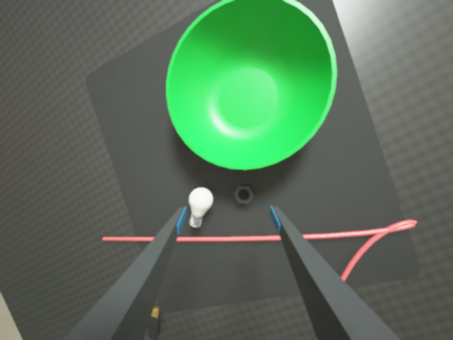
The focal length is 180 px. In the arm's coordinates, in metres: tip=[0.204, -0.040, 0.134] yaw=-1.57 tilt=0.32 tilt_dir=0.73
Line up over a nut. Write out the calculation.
Nut: pixel (244, 199)
Spot straight below the gripper: (243, 190)
Error right in the picture ≈ 0.002 m
Error up in the picture ≈ -0.009 m
Picture right, in the arm's axes = (cos(yaw), sin(yaw)) = (cos(-1.57), sin(-1.57)) = (0.001, -1.000)
Picture up, in the arm's axes = (-sin(yaw), cos(yaw)) = (1.000, 0.001)
Move = error right × picture right + error up × picture up = 0.002 × (0.001, -1.000) + (-0.009) × (1.000, 0.001) = (-0.009, -0.002) m
Target = tip + move = (0.204, -0.040) + (-0.009, -0.002) = (0.195, -0.042) m
Length of the move = √((-0.009)² + (-0.002)²) = 0.009 m
Already lined up (within 0.02 m)? 0.009 < 0.02, so yes
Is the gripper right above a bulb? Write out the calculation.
Bulb: pixel (199, 205)
Spot straight below the gripper: (243, 190)
Error right in the picture ≈ -0.043 m
Error up in the picture ≈ -0.013 m
Picture right, in the arm's axes = (cos(yaw), sin(yaw)) = (cos(-1.57), sin(-1.57)) = (0.001, -1.000)
Picture up, in the arm's axes = (-sin(yaw), cos(yaw)) = (1.000, 0.001)
Move = error right × picture right + error up × picture up = -0.043 × (0.001, -1.000) + (-0.013) × (1.000, 0.001) = (-0.013, 0.043) m
Target = tip + move = (0.204, -0.040) + (-0.013, 0.043) = (0.191, 0.003) m
Length of the move = √((-0.013)² + 0.043²) = 0.045 m
Lined up (within 0.02 m)? 0.045 ≥ 0.02, so no
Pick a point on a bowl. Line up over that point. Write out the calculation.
Bowl: pixel (251, 81)
Spot straight below the gripper: (243, 190)
Error right in the picture ≈ 0.010 m
Error up in the picture ≈ 0.118 m
Picture right, in the arm's axes = (cos(yaw), sin(yaw)) = (cos(-1.57), sin(-1.57)) = (0.001, -1.000)
Picture up, in the arm's axes = (-sin(yaw), cos(yaw)) = (1.000, 0.001)
Move = error right × picture right + error up × picture up = 0.010 × (0.001, -1.000) + 0.118 × (1.000, 0.001) = (0.118, -0.010) m
Target = tip + move = (0.204, -0.040) + (0.118, -0.010) = (0.322, -0.050) m
Length of the move = √(0.118² + (-0.010)²) = 0.118 m
Already lined up (within 0.02 m)? 0.118 ≥ 0.02, so no
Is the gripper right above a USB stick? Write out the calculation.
USB stick: pixel (154, 324)
Spot straight below the gripper: (243, 190)
Error right in the picture ≈ -0.117 m
Error up in the picture ≈ -0.181 m
Picture right, in the arm's axes = (cos(yaw), sin(yaw)) = (cos(-1.57), sin(-1.57)) = (0.001, -1.000)
Picture up, in the arm's axes = (-sin(yaw), cos(yaw)) = (1.000, 0.001)
Move = error right × picture right + error up × picture up = -0.117 × (0.001, -1.000) + (-0.181) × (1.000, 0.001) = (-0.181, 0.117) m
Target = tip + move = (0.204, -0.040) + (-0.181, 0.117) = (0.023, 0.077) m
Length of the move = √((-0.181)² + 0.117²) = 0.216 m
Lined up (within 0.02 m)? 0.216 ≥ 0.02, so no
